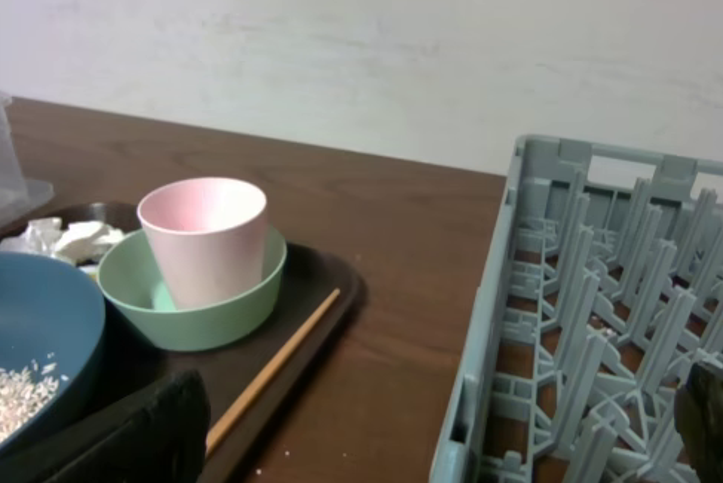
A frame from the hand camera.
How far off are the gripper fingertips from the dark brown serving tray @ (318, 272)? No need to be exact. Use a full sentence. The distance separating the dark brown serving tray from the fingertips is 32 cm.
The rice @ (5, 396) sideways from the fingers: how far? No need to be exact. Use a full sentence. Compared with the fingertips, the rice @ (5, 396) sits off to the side by 24 cm left.
How far to go forward till I'm level with the rice @ (5, 396)? No need to be exact. Use a full sentence. The approach depth from the fingertips to the rice @ (5, 396) is about 13 cm.
